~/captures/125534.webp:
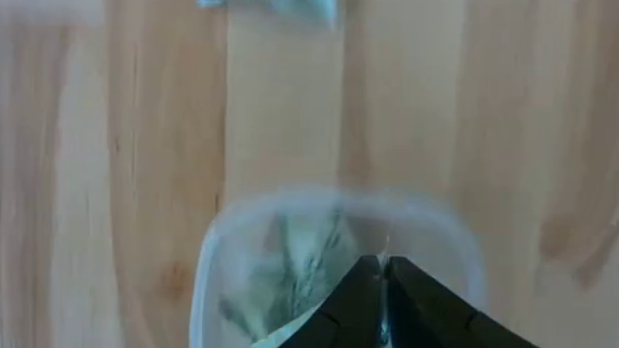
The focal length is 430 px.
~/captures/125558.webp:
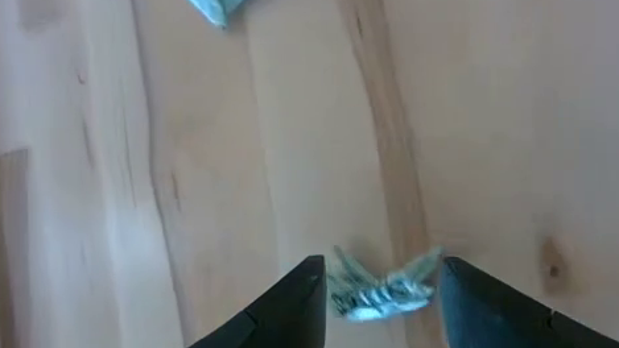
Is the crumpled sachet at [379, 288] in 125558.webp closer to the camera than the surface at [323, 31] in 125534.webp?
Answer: Yes.
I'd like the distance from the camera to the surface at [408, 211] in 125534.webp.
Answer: 7 in.
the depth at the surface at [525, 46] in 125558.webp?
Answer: 5 in.
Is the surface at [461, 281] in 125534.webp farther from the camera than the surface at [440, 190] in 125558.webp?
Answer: Yes.
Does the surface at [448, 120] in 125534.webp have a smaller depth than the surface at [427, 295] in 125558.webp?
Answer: No.
